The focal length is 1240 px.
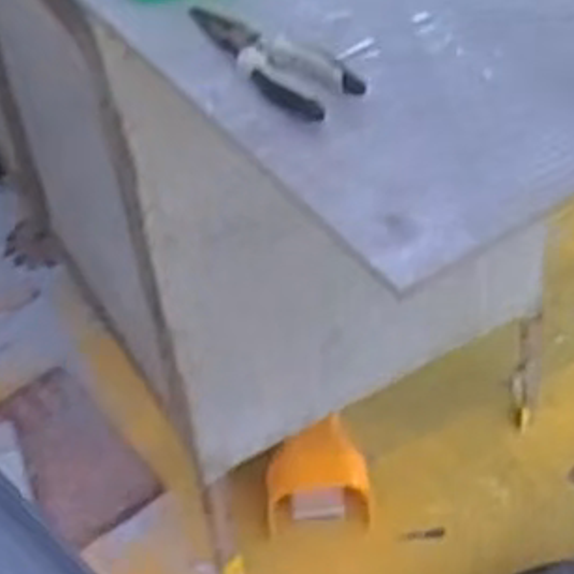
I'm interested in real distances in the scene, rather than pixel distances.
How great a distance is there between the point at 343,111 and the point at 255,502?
0.94 m

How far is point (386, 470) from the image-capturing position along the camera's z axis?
176.9 cm

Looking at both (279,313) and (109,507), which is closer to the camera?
(279,313)

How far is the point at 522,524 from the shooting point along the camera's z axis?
1.79m

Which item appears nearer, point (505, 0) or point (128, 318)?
point (505, 0)

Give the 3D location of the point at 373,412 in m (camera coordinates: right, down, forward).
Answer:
(0.126, 0.184, 1.831)

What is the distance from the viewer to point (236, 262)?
51.13 inches

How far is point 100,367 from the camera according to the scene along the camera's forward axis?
191.6 cm

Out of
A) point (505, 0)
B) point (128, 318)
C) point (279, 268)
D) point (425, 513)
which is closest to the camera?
point (505, 0)

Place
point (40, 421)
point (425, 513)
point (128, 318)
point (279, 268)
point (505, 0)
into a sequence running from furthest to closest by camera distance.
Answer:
point (40, 421), point (425, 513), point (128, 318), point (279, 268), point (505, 0)

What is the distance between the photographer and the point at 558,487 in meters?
1.82

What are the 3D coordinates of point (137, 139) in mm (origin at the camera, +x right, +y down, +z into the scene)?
(-137, -136, 1131)

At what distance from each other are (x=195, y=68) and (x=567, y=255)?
1.35 meters

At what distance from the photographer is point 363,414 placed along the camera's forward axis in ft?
5.91

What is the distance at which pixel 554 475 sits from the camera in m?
1.83

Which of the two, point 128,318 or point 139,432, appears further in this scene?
point 139,432

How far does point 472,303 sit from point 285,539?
1.447ft

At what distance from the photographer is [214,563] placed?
1.69 m

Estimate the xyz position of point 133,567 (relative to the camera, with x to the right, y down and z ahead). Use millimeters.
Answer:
(-213, 390, 1738)

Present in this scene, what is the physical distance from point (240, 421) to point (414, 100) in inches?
26.80

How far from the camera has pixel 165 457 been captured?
1850mm

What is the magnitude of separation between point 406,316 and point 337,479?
35.8cm

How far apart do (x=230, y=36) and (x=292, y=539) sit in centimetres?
93.6
